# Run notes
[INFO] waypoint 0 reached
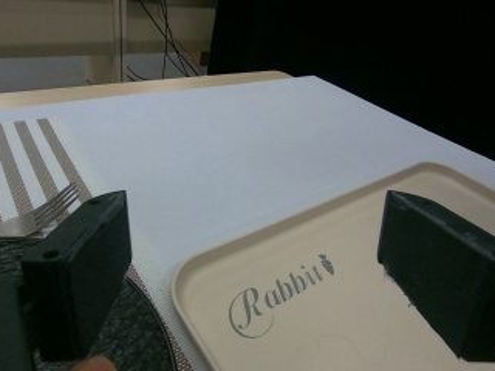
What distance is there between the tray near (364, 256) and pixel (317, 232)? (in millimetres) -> 42 millimeters
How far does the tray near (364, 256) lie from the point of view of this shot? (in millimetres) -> 291 millimeters
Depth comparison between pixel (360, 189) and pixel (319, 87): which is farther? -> pixel (319, 87)
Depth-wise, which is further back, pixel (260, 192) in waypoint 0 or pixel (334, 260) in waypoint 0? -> pixel (260, 192) in waypoint 0
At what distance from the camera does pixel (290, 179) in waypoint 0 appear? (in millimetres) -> 368 millimeters
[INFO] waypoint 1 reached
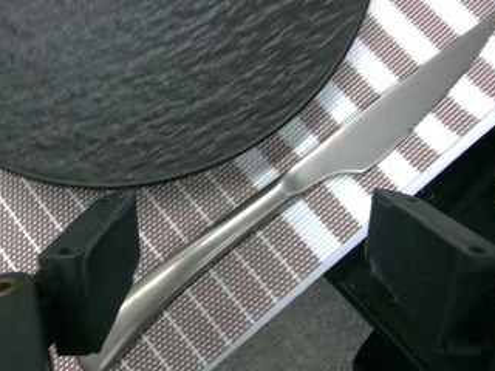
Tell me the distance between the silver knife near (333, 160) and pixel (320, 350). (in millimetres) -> 739 millimeters
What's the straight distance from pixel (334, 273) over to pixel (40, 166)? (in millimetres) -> 266 millimeters
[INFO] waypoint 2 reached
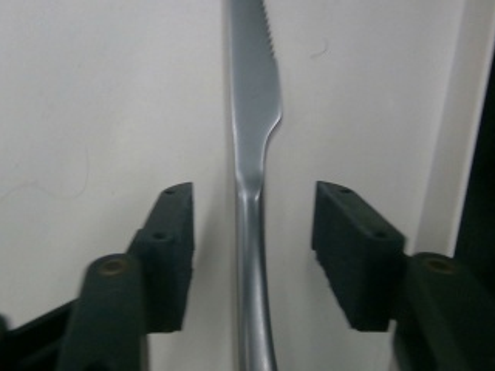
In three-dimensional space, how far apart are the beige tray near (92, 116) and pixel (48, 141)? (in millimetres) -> 20 millimeters
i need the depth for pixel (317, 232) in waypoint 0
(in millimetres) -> 303 millimeters
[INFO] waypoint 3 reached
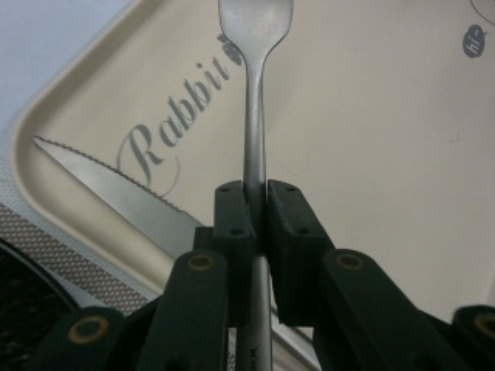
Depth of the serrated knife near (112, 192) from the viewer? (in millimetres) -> 151 millimeters
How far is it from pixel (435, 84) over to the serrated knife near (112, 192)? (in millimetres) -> 224 millimeters
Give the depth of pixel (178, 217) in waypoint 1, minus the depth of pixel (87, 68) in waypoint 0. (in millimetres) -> -1041 millimeters
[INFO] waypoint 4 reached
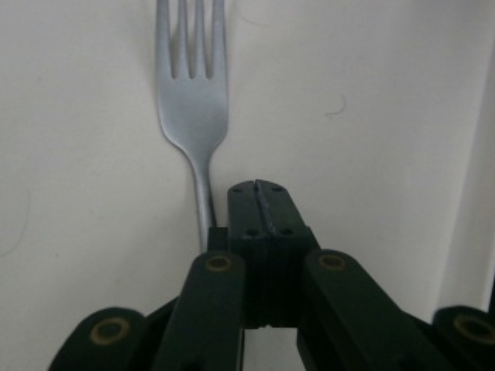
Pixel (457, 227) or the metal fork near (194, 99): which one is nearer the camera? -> the metal fork near (194, 99)
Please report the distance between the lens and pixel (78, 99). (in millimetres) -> 106 millimeters
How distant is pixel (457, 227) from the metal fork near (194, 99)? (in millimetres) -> 114 millimeters
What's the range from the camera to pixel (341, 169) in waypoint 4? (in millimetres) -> 130 millimeters
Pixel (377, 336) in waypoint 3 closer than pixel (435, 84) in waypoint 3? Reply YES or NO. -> YES
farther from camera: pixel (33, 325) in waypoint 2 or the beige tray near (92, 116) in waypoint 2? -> the beige tray near (92, 116) in waypoint 2
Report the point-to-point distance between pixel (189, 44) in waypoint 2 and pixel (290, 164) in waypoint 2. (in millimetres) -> 69 millimeters
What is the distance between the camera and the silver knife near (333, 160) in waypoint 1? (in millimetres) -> 147 millimeters
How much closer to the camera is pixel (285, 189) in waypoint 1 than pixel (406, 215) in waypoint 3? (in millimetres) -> 64 millimeters
